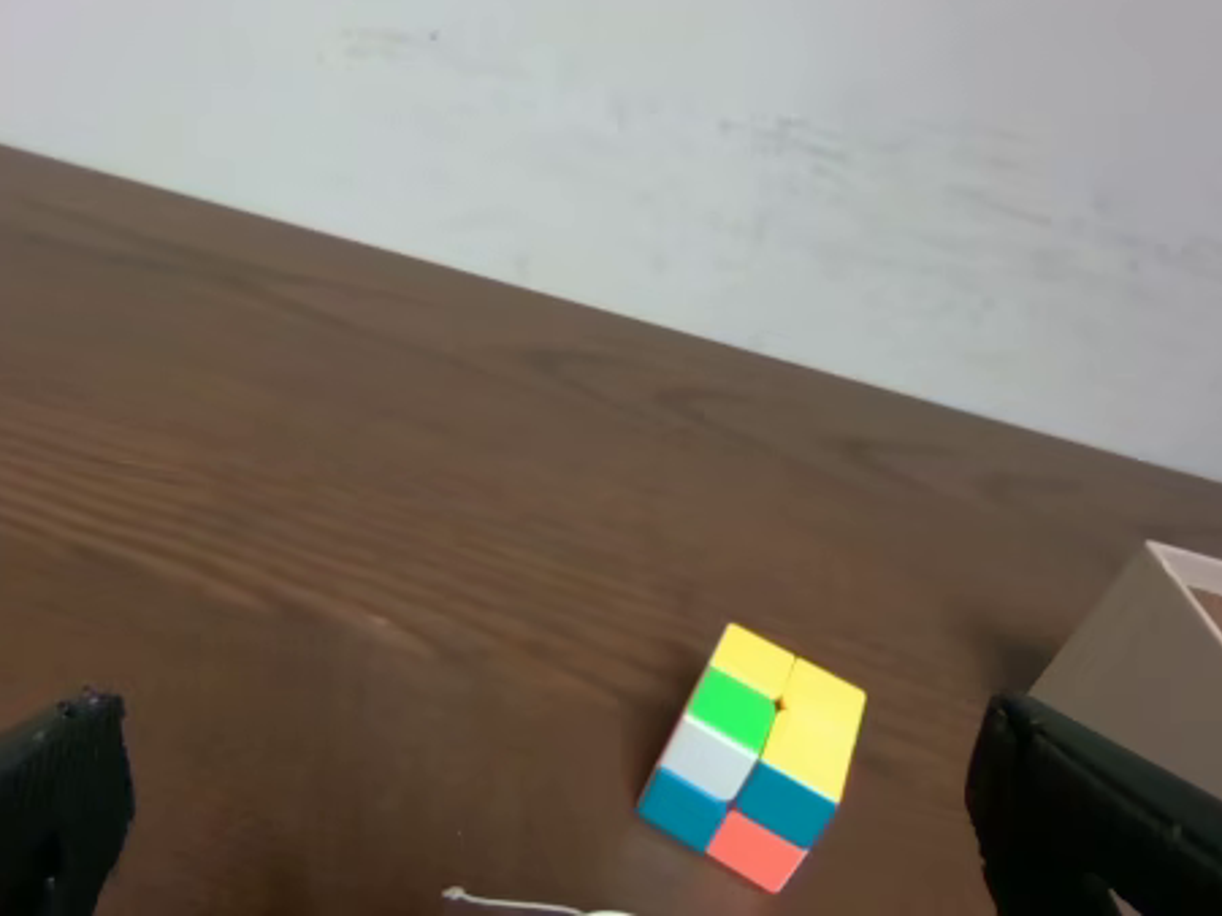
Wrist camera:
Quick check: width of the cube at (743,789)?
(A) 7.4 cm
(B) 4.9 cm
B
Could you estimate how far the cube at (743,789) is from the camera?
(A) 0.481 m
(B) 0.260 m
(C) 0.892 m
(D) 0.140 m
B
